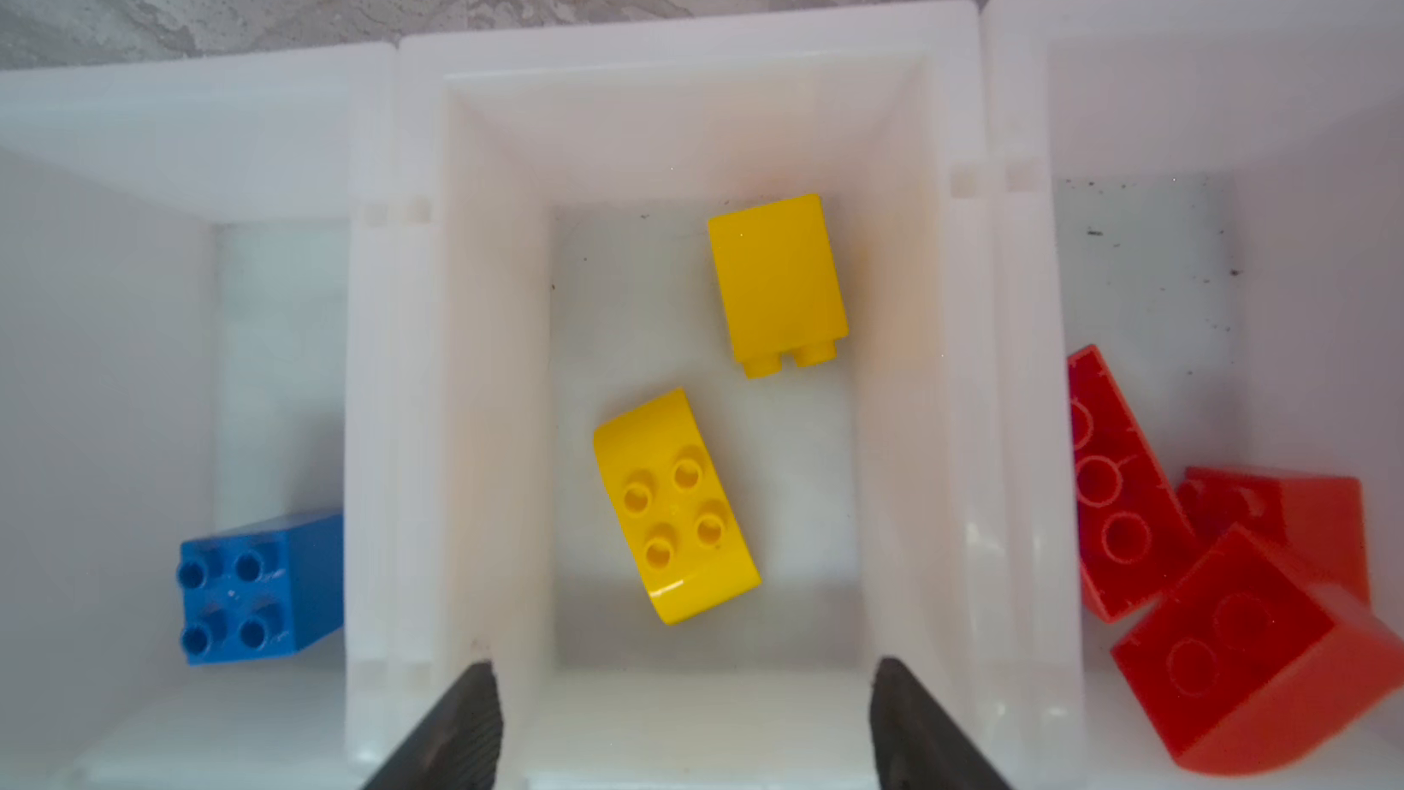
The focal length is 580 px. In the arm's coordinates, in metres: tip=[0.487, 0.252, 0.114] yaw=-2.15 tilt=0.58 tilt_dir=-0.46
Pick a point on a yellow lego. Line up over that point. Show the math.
Yellow lego: at (696, 564)
Where the gripper would land: (694, 579)
Offset right in the picture ≈ 0.000 m
Offset up in the picture ≈ 0.004 m
Picture right, in the arm's axes = (cos(yaw), sin(yaw)) = (cos(-2.15), sin(-2.15)) = (-0.547, -0.837)
Picture up, in the arm's axes = (-sin(yaw), cos(yaw)) = (0.837, -0.547)
Move = offset right · picture right + offset up · picture up = 0.000 · (-0.547, -0.837) + 0.004 · (0.837, -0.547) = (0.003, -0.002) m
Goal = tip + move = (0.487, 0.252) + (0.003, -0.002) = (0.490, 0.250) m
Length of the move = √(0.003² + (-0.002)²) = 0.004 m
Lined up before moving (within 0.02 m)? 0.004 < 0.02, so yes
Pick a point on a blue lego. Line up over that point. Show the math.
Blue lego: at (262, 575)
Where the gripper would land: (694, 579)
Offset right in the picture ≈ -0.115 m
Offset up in the picture ≈ 0.005 m
Picture right, in the arm's axes = (cos(yaw), sin(yaw)) = (cos(-2.15), sin(-2.15)) = (-0.547, -0.837)
Picture up, in the arm's axes = (-sin(yaw), cos(yaw)) = (0.837, -0.547)
Move = offset right · picture right + offset up · picture up = -0.115 · (-0.547, -0.837) + 0.005 · (0.837, -0.547) = (0.067, 0.094) m
Goal = tip + move = (0.487, 0.252) + (0.067, 0.094) = (0.554, 0.346) m
Length of the move = √(0.067² + 0.094²) = 0.115 m
Lined up before moving (within 0.02 m)? 0.115 ≥ 0.02, so no
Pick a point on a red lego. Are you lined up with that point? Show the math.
Red lego: at (1254, 664)
Where the gripper would land: (694, 579)
Offset right in the picture ≈ 0.131 m
Offset up in the picture ≈ -0.011 m
Picture right, in the arm's axes = (cos(yaw), sin(yaw)) = (cos(-2.15), sin(-2.15)) = (-0.547, -0.837)
Picture up, in the arm's axes = (-sin(yaw), cos(yaw)) = (0.837, -0.547)
Move = offset right · picture right + offset up · picture up = 0.131 · (-0.547, -0.837) + (-0.011) · (0.837, -0.547) = (-0.081, -0.104) m
Goal = tip + move = (0.487, 0.252) + (-0.081, -0.104) = (0.406, 0.148) m
Length of the move = √((-0.081)² + (-0.104)²) = 0.132 m
Lined up (within 0.02 m)? 0.132 ≥ 0.02, so no
